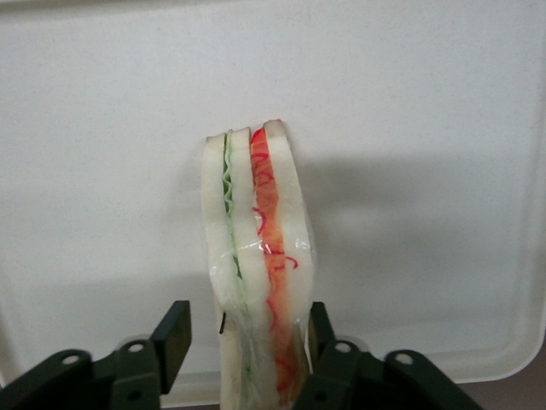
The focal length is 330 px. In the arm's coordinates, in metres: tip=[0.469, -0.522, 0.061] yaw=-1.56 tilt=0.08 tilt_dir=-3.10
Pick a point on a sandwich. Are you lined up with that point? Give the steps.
Sandwich: pixel (246, 323)
Where the gripper would land: (250, 315)
Offset right in the image ≈ 0.000 m
Offset up in the image ≈ 0.012 m (measured in the arm's xy plane; from this camera angle, the point appears below the landing spot)
Image right, in the arm's axes = (cos(yaw), sin(yaw)) = (cos(-1.56), sin(-1.56)) = (0.011, -1.000)
Image up, in the arm's axes = (-sin(yaw), cos(yaw)) = (1.000, 0.011)
Move = offset right * image right + offset up * image up = 0.000 * (0.011, -1.000) + 0.012 * (1.000, 0.011) = (0.012, 0.000) m
Goal = tip + move = (0.469, -0.522) + (0.012, 0.000) = (0.481, -0.522) m
Length of the move = sqrt(0.012^2 + 0.000^2) = 0.012 m
Lined up (within 0.02 m)? 0.012 < 0.02, so yes
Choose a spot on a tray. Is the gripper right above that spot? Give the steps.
Tray: pixel (426, 128)
Where the gripper would land: (250, 315)
Offset right in the image ≈ 0.103 m
Offset up in the image ≈ 0.089 m
Image right, in the arm's axes = (cos(yaw), sin(yaw)) = (cos(-1.56), sin(-1.56)) = (0.011, -1.000)
Image up, in the arm's axes = (-sin(yaw), cos(yaw)) = (1.000, 0.011)
Move = offset right * image right + offset up * image up = 0.103 * (0.011, -1.000) + 0.089 * (1.000, 0.011) = (0.090, -0.102) m
Goal = tip + move = (0.469, -0.522) + (0.090, -0.102) = (0.559, -0.624) m
Length of the move = sqrt(0.090^2 + (-0.102)^2) = 0.136 m
Lined up (within 0.02 m)? 0.136 >= 0.02, so no
